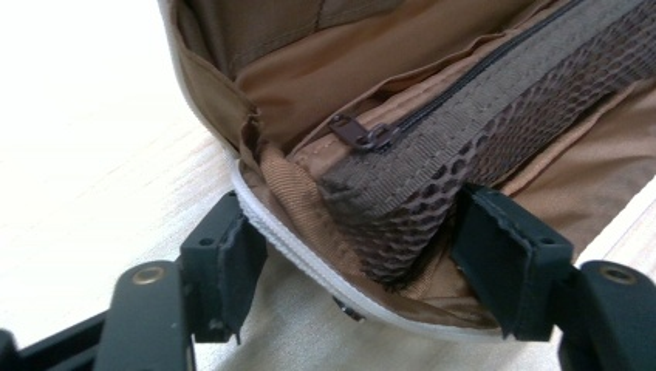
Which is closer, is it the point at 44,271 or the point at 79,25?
the point at 44,271

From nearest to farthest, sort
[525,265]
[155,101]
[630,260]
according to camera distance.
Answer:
[525,265] < [630,260] < [155,101]

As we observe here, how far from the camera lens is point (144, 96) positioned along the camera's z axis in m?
0.142

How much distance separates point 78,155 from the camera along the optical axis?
0.420ft

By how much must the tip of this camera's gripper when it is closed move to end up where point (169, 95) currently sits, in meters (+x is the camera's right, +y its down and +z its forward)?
(-0.078, -0.046, 0.030)

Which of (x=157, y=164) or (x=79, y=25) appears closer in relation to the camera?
(x=157, y=164)

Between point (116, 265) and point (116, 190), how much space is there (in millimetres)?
28

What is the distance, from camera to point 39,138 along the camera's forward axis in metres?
0.130

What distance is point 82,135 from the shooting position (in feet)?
0.433

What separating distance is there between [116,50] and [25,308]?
112 mm

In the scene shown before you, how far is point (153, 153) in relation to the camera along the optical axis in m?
0.130

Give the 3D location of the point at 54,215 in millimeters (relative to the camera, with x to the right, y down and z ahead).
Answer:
(-96, 10, 117)

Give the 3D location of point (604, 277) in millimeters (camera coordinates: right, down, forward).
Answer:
(51, 17, 62)

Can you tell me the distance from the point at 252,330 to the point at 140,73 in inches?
4.75

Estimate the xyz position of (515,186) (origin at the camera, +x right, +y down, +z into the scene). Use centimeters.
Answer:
(5.5, 0.0, 9.7)

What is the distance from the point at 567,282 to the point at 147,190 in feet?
0.421

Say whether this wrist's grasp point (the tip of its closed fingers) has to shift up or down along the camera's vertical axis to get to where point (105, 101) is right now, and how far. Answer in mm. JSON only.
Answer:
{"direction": "up", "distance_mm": 43}

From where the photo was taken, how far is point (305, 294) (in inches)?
4.29

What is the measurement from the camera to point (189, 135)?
0.443 feet

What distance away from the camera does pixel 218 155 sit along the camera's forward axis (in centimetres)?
13.1

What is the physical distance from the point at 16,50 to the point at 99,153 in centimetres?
7.3

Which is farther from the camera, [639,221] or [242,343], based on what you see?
[639,221]

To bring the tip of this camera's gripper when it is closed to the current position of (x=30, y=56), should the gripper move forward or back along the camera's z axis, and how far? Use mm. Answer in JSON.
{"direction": "forward", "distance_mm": 35}

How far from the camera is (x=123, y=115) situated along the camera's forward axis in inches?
5.41

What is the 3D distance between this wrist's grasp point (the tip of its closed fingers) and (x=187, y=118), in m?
0.080

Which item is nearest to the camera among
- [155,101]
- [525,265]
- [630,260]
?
[525,265]

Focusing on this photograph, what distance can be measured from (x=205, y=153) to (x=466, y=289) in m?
0.103
